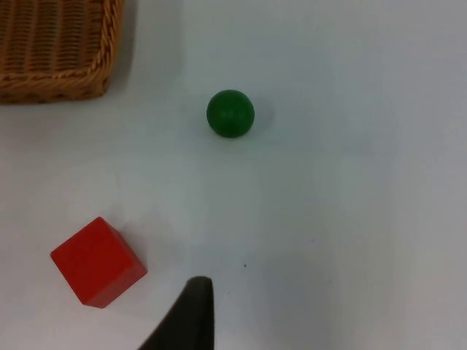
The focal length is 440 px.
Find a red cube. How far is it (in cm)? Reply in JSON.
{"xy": [96, 262], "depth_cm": 33.8}
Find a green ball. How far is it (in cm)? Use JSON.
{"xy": [230, 111], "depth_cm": 39.2}
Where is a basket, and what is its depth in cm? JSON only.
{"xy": [59, 44], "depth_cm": 43.9}
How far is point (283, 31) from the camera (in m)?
0.464
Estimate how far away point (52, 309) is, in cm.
37.3
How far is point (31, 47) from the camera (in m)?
0.439
